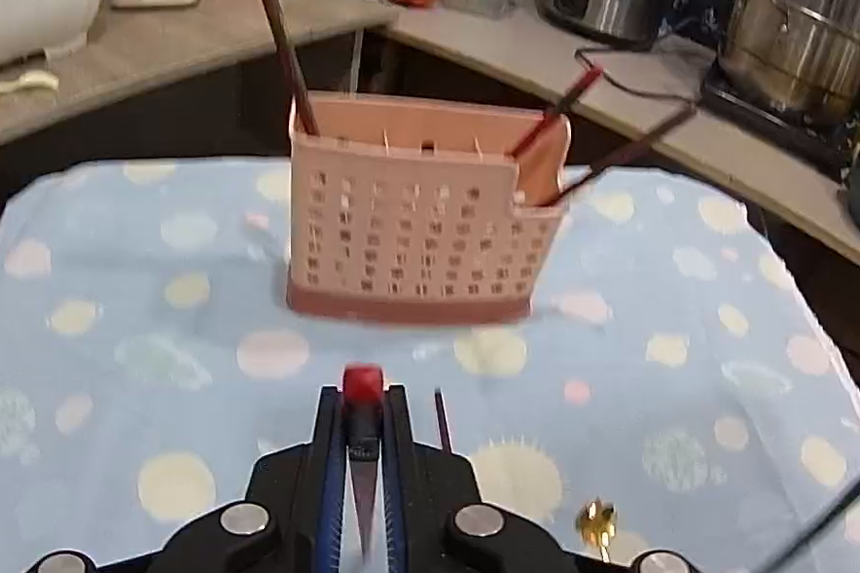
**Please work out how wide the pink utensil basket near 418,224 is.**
180 mm

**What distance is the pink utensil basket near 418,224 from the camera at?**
381 mm

